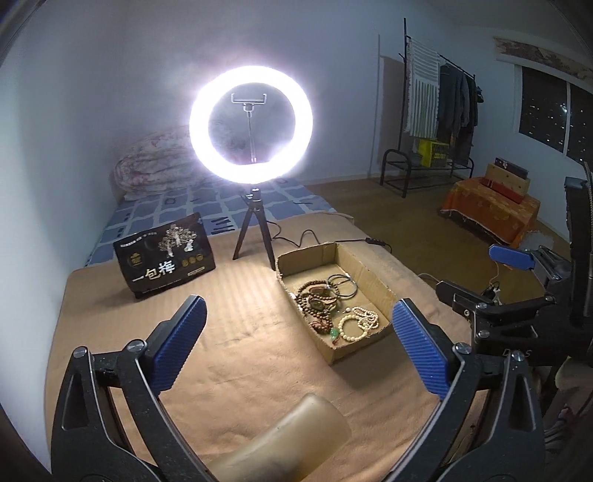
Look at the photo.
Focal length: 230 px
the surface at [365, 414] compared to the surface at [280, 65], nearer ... the surface at [365, 414]
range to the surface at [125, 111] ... 42.8 inches
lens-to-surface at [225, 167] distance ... 18.3 inches
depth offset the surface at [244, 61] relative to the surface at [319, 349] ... 36.5 inches
